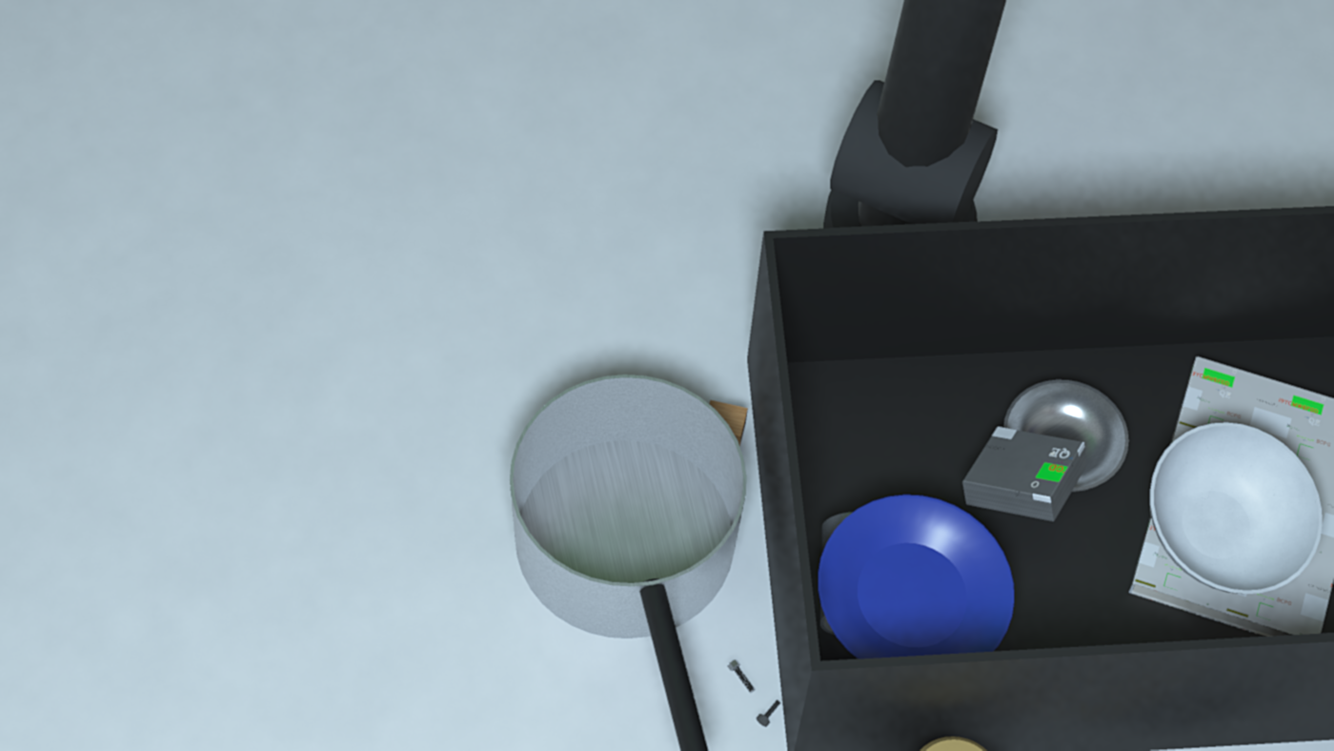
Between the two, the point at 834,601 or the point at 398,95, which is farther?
the point at 398,95

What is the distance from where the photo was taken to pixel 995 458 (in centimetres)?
228.3

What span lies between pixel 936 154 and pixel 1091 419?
0.938 ft

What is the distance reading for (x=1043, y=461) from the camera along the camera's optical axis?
2267 mm

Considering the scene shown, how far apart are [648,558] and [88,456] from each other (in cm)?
50.7

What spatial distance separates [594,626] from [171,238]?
56.0 centimetres

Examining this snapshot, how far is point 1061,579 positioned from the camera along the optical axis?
7.544ft

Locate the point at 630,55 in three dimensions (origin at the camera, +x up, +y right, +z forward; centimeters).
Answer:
(31.3, -3.6, 256.0)

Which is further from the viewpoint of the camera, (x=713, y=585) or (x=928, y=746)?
(x=713, y=585)

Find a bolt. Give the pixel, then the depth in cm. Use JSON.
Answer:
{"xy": [770, 711], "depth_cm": 222.4}

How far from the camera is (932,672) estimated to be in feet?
6.68

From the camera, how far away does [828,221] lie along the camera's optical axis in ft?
8.00

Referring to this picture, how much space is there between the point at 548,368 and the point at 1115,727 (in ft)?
1.99

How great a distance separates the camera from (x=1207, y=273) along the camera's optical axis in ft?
7.58

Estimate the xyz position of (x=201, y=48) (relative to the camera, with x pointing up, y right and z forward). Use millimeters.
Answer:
(318, -453, 2546)

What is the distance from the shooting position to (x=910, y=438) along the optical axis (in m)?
2.36

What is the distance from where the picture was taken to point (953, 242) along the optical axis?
2232 mm

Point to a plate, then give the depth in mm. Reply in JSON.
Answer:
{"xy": [915, 580], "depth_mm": 2212}
